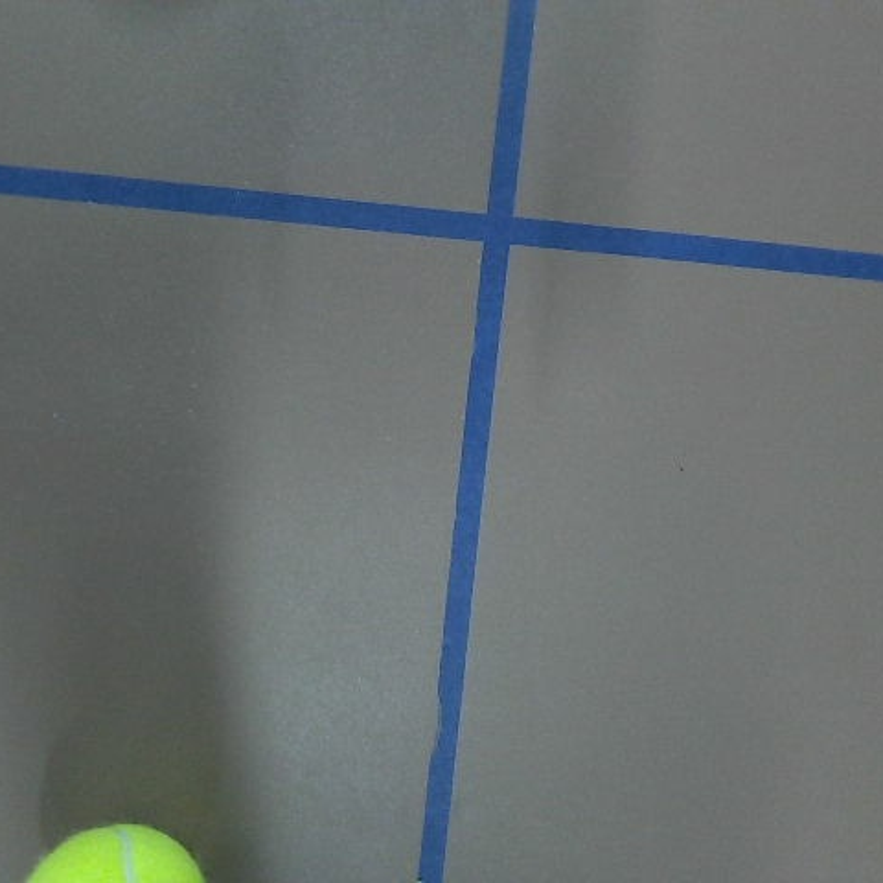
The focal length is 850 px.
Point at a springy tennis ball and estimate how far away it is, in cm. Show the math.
Position in the image: (120, 854)
Edges: (48, 853), (188, 853)
Apparent span = 188 - 48 = 140 px
True span: about 4.9 cm
Distance = focal length * true span / apparent span = 850 * 4.9 / 140 = 29.8 cm
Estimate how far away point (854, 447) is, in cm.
33.6
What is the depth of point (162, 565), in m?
0.32
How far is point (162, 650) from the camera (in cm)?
32.8
